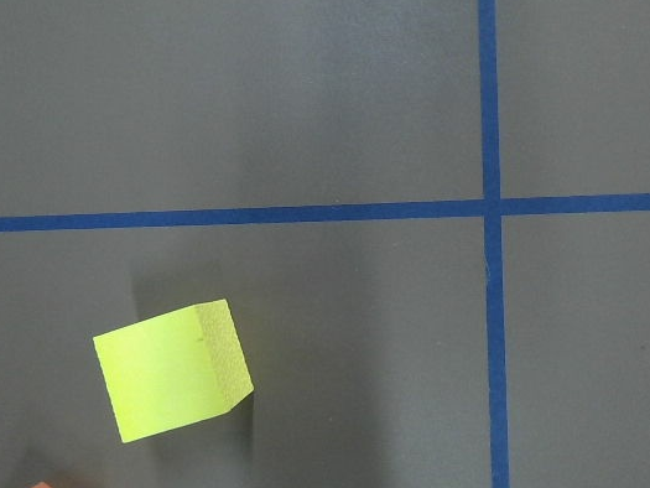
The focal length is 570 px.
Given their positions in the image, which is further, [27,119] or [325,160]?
[27,119]

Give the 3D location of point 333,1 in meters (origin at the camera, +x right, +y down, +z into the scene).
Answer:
(0.005, -0.151, 0.357)

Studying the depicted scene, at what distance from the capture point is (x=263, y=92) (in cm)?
36.2

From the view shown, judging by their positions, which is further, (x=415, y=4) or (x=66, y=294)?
(x=66, y=294)

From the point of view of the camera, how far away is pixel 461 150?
0.347 m

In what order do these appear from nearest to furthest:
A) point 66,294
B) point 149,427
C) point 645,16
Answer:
1. point 149,427
2. point 645,16
3. point 66,294

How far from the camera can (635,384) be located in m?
0.334

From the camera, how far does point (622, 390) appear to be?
0.334 meters

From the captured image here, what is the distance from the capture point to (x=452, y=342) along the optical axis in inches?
13.62

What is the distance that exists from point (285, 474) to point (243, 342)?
0.087 metres

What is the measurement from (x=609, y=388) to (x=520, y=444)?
60mm

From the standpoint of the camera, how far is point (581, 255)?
33.8 centimetres

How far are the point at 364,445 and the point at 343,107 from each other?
0.209 metres

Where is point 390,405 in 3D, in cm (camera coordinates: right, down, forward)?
(4.0, 9.9, 34.9)

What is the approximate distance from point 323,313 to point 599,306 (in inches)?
6.34

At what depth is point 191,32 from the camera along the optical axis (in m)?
0.368

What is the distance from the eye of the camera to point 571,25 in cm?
34.1

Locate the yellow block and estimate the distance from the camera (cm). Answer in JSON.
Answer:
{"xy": [173, 369], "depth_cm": 30.0}
